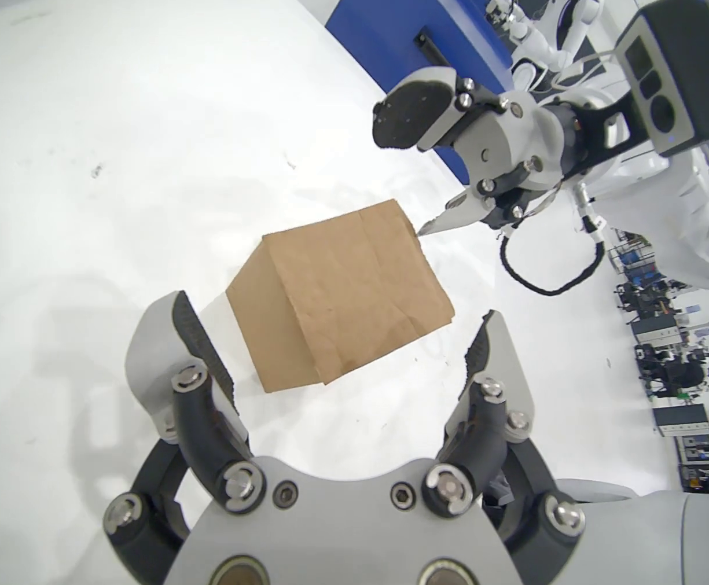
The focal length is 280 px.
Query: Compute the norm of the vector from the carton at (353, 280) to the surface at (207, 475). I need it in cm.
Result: About 10.6 centimeters
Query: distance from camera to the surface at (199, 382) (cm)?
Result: About 7.2 centimeters
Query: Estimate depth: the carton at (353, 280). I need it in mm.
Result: About 147 millimeters
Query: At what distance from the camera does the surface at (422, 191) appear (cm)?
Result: About 43.0 centimeters
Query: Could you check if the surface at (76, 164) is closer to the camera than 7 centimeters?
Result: No
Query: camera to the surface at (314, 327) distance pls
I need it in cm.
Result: About 13.3 centimeters
